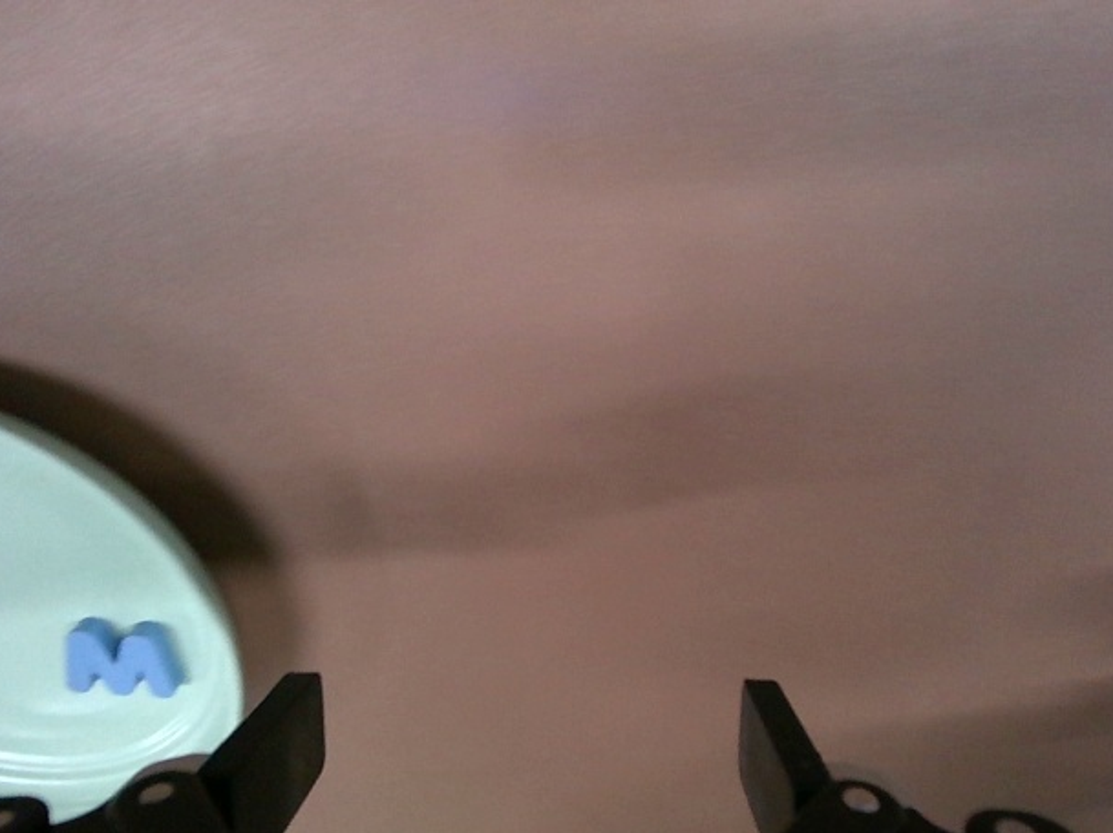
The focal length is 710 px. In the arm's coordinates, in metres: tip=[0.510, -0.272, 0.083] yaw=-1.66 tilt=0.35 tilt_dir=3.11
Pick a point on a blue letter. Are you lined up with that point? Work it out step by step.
Blue letter: at (106, 656)
Where the gripper would land: (541, 514)
Offset right in the picture ~ -0.159 m
Offset up in the picture ~ -0.049 m
Picture right, in the arm's axes = (cos(yaw), sin(yaw)) = (cos(-1.66), sin(-1.66)) = (-0.089, -0.996)
Picture up, in the arm's axes = (-sin(yaw), cos(yaw)) = (0.996, -0.089)
Move = offset right * picture right + offset up * picture up = -0.159 * (-0.089, -0.996) + (-0.049) * (0.996, -0.089) = (-0.035, 0.163) m
New position = tip + move = (0.510, -0.272) + (-0.035, 0.163) = (0.475, -0.109) m
Distance to move = sqrt((-0.035)**2 + 0.163**2) = 0.167 m
Lined up (within 0.02 m)? 0.167 >= 0.02, so no
